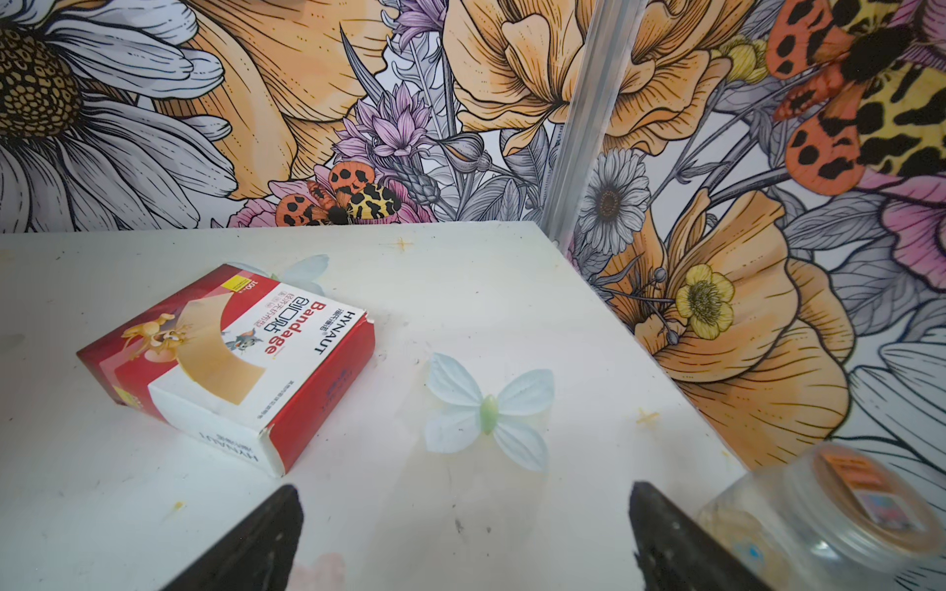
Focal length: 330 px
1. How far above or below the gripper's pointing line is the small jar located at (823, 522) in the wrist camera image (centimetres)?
3.3cm down
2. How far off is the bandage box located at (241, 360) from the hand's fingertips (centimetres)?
17.4cm
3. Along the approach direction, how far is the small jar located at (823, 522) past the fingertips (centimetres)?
1.5cm
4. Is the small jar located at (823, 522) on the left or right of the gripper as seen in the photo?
Right
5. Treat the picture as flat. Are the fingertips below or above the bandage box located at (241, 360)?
Below
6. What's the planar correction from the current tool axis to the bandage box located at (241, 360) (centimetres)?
13.7cm left / 2.8cm down
